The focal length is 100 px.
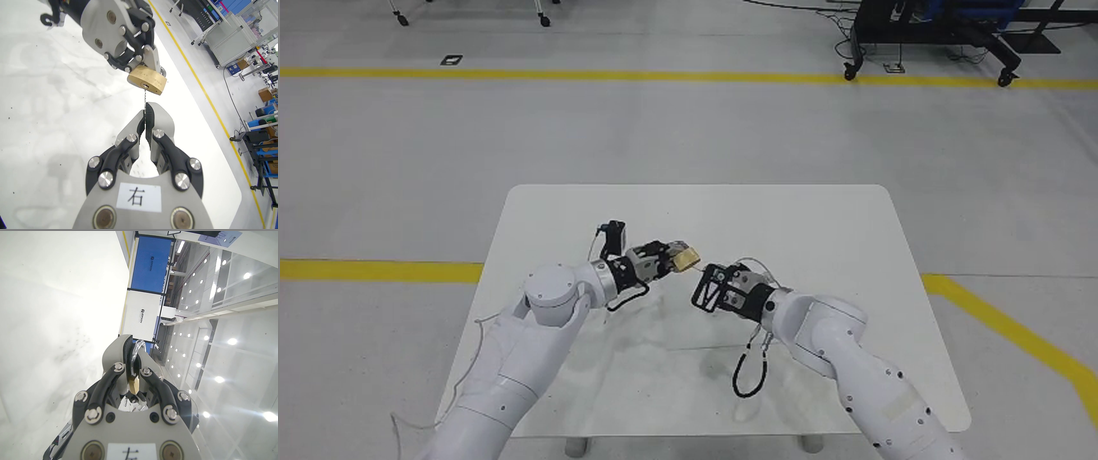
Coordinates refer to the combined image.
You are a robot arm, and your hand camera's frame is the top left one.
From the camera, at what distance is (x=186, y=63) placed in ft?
6.31

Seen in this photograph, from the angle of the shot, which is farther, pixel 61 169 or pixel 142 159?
pixel 142 159

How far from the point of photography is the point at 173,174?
0.208ft

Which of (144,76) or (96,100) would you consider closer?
(144,76)

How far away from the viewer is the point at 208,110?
5.651 feet

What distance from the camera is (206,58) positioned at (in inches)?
94.44

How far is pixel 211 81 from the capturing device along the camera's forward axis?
6.948ft

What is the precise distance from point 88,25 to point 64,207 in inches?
11.98

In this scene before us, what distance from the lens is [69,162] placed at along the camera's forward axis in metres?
0.20

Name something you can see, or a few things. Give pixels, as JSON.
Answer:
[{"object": "brass padlock", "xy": [147, 80]}, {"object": "thin silver key", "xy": [145, 99]}]

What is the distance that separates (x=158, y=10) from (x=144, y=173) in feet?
10.43

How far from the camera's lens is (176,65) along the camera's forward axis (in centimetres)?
176.1

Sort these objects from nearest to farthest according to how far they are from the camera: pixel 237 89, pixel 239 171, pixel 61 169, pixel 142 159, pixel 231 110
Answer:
pixel 61 169
pixel 142 159
pixel 239 171
pixel 231 110
pixel 237 89

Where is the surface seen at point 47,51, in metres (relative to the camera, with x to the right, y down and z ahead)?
(-0.244, -0.148, 0.243)

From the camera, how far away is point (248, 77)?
11.303 feet

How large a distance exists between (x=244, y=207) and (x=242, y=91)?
2716 mm

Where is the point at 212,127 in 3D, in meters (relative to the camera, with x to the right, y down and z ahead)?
(1.142, 0.284, 1.624)

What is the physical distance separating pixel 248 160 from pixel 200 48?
2625 mm
